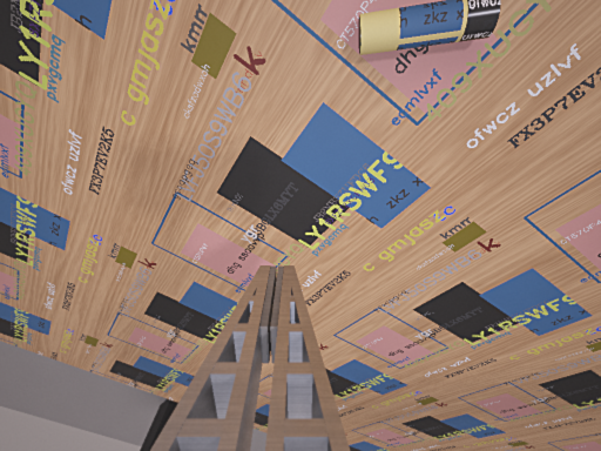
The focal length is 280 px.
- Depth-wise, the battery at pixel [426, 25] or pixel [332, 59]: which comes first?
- Between the battery at pixel [426, 25] and pixel [332, 59], the one more in the foreground is the battery at pixel [426, 25].
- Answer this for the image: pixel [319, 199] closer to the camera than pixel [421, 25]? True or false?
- False
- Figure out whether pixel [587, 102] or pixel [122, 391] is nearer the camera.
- Looking at pixel [122, 391] and pixel [587, 102], the camera sits closer to pixel [587, 102].
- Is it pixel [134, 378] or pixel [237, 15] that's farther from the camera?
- Between pixel [237, 15] and pixel [134, 378], the one that lies farther from the camera is pixel [134, 378].
